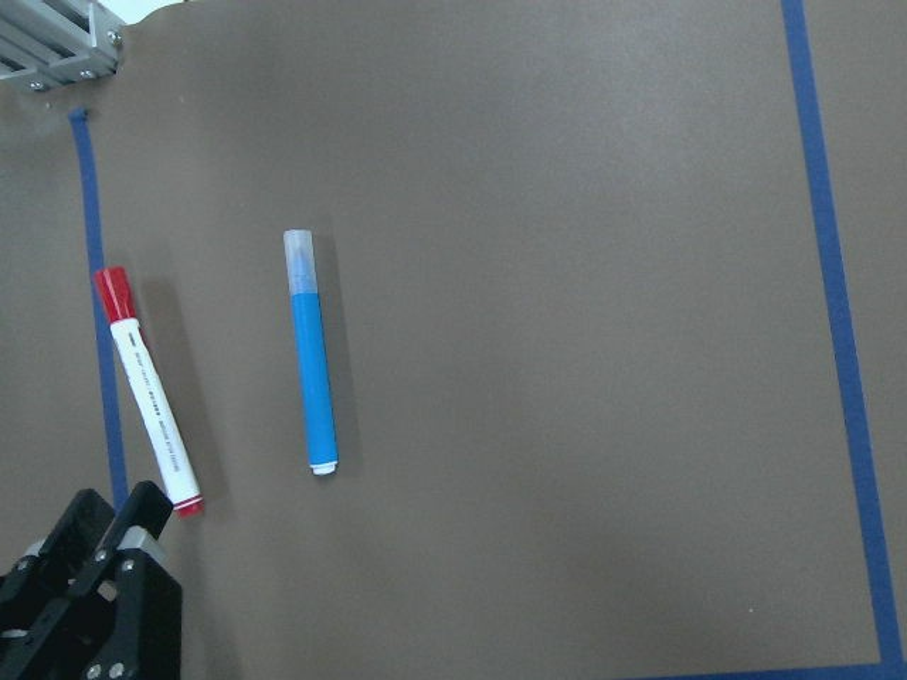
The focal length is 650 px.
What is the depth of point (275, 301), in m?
0.369
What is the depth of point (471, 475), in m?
0.348
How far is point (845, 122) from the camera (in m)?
0.323
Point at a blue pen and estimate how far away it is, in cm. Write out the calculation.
Position in the image: (298, 240)
Edge pixels: (296, 229), (325, 474)
Apparent span = sqrt((325 - 296)^2 + (474 - 229)^2) = 247 px
Physical span ≈ 13.4 cm
Depth = focal length * physical span / apparent span = 650 * 13.4 / 247 = 35.3 cm
